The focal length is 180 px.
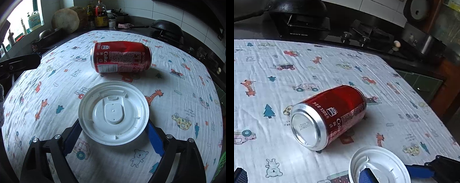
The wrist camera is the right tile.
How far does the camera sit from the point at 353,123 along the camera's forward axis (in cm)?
25.2

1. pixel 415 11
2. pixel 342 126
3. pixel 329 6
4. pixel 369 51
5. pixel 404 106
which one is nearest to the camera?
pixel 342 126

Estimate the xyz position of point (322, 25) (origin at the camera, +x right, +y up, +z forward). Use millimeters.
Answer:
(-103, 317, 814)

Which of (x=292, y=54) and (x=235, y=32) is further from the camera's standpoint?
(x=235, y=32)

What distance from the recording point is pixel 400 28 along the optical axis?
141.3 cm

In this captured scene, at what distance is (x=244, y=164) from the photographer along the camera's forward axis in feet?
0.566

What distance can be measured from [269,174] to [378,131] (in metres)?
0.203

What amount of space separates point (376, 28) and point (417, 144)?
2.946 feet

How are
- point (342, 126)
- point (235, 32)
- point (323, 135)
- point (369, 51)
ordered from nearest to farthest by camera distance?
point (323, 135) < point (342, 126) < point (235, 32) < point (369, 51)

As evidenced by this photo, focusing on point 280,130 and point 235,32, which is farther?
point 235,32

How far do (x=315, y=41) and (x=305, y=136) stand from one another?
1.631 ft

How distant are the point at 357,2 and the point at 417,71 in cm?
59.7

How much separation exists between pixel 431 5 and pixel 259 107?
1.455 m

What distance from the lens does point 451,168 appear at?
20.9cm

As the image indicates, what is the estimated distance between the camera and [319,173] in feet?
0.670

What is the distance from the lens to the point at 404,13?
1.187 meters

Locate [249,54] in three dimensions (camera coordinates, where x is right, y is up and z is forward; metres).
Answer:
(-0.229, 0.097, 0.388)

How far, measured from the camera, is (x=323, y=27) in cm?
81.4

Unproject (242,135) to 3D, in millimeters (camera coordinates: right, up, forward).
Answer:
(-136, -55, 204)

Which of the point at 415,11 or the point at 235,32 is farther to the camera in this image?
the point at 415,11

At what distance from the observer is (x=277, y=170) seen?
0.605ft

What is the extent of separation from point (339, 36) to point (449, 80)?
34.29 inches

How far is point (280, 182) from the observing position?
0.173 meters
